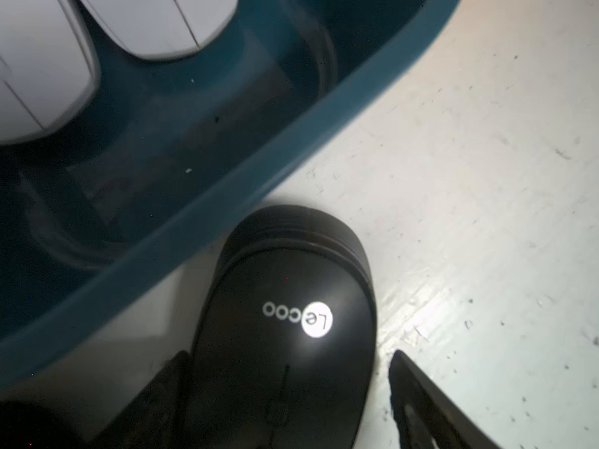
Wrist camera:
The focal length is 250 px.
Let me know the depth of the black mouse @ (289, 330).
7.3 cm

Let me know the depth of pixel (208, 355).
7.4 cm

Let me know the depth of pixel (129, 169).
9.7 cm

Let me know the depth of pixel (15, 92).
7.8 cm

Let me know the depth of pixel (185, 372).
8.8 cm

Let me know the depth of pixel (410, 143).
11.7 cm

